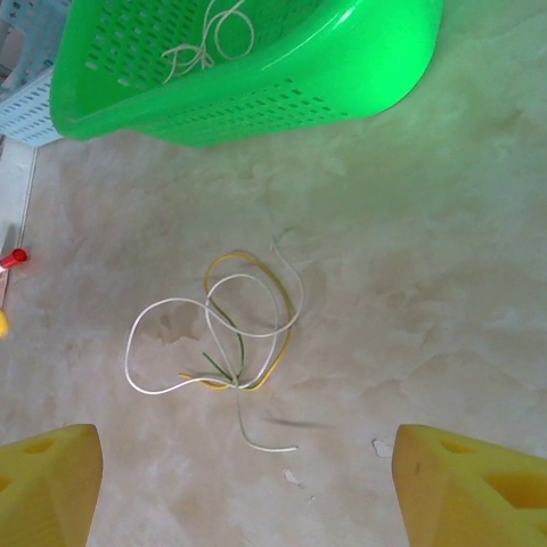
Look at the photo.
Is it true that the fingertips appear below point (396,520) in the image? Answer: No.
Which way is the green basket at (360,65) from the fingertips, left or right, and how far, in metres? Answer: Roughly 0.048 m to the right.
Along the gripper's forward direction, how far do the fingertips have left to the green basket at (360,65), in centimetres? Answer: Around 13.8 cm to go.
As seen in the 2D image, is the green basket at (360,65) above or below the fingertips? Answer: In the 2D image, the green basket at (360,65) is above the fingertips.
